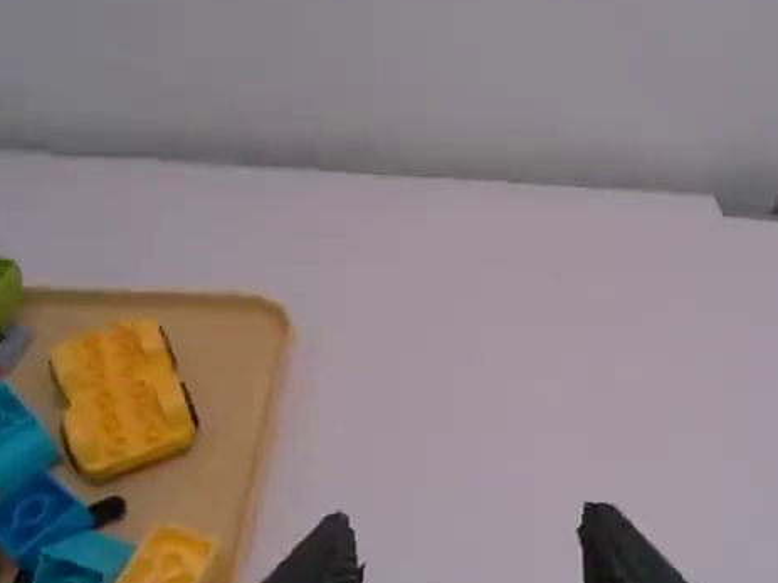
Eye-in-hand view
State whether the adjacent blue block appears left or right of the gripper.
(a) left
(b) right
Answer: (a) left
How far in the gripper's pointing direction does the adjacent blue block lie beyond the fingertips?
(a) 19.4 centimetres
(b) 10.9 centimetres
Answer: (a) 19.4 centimetres
